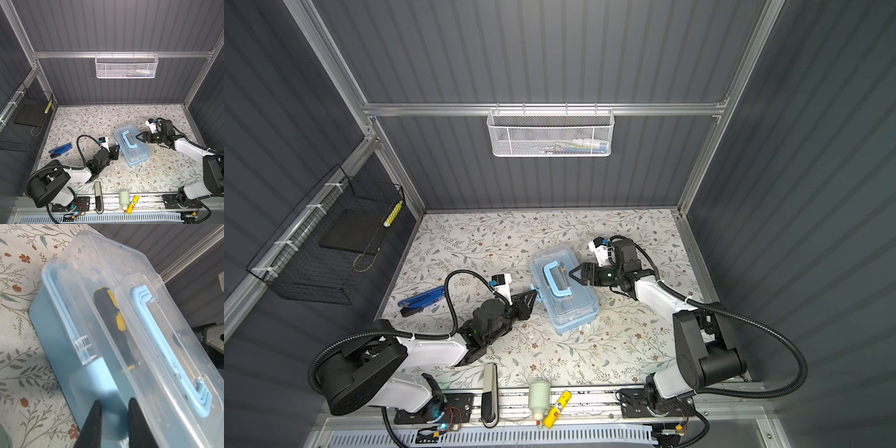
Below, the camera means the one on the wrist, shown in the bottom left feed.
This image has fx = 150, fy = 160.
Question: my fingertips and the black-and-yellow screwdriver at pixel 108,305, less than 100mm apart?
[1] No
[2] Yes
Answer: [2] Yes

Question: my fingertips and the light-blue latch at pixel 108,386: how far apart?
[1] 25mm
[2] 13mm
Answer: [2] 13mm

